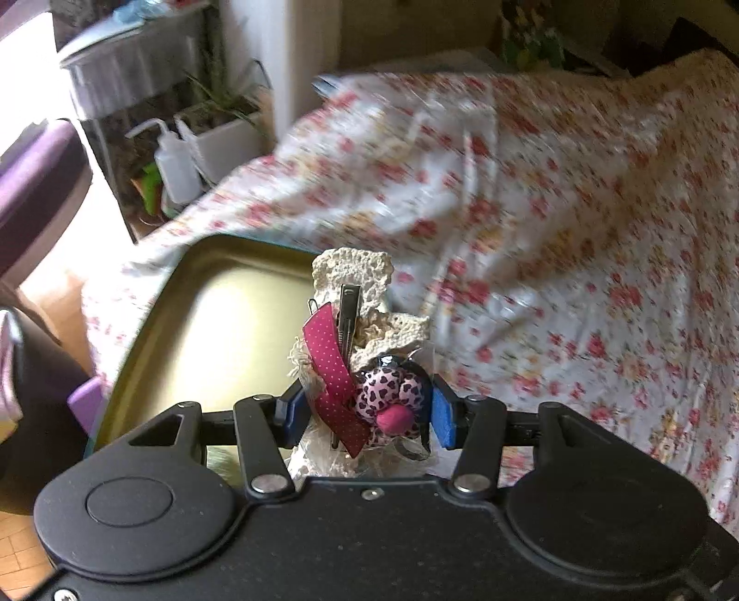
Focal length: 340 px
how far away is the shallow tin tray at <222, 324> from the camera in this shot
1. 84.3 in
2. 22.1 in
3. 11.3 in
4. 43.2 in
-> 3
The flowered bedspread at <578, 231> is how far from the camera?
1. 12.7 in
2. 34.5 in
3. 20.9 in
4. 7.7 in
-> 1
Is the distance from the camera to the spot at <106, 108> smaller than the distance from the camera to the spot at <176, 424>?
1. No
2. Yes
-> 1
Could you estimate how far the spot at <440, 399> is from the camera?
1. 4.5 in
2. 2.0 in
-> 1
